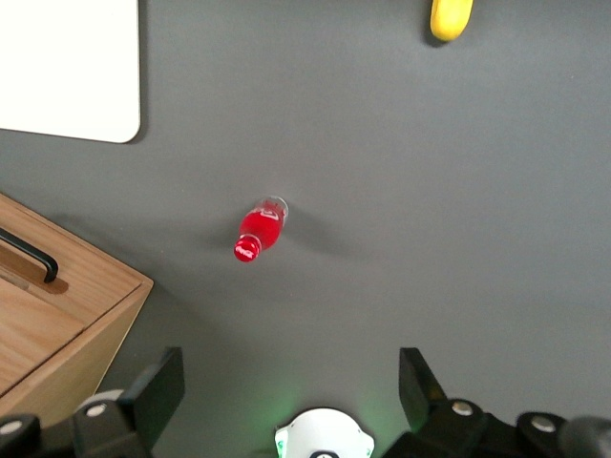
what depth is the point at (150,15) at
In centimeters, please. 52.0cm
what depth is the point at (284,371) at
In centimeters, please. 68.7cm
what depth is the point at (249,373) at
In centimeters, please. 69.0cm
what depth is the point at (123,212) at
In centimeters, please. 60.6cm
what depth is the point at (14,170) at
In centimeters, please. 59.1cm
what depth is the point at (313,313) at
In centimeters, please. 64.9cm
